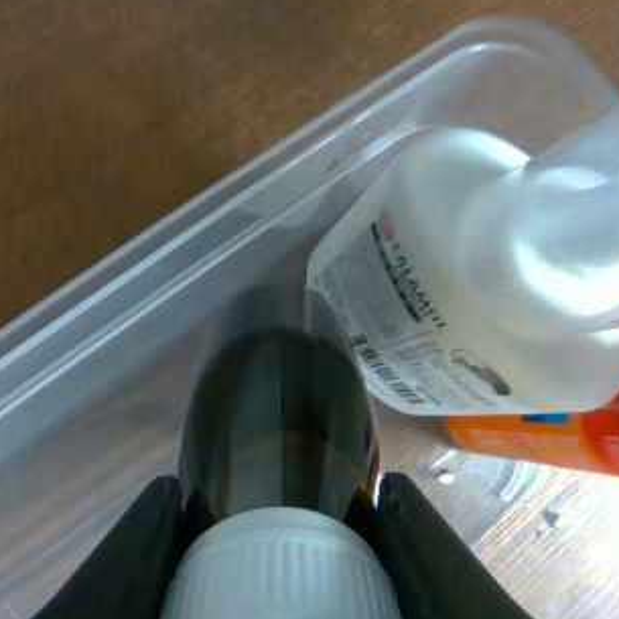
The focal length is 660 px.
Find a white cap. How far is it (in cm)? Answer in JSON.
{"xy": [279, 579], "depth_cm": 6.7}
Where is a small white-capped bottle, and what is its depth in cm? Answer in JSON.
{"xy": [496, 266], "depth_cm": 11.2}
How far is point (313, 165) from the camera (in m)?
0.23
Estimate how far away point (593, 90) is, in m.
0.25
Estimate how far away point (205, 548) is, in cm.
7.4
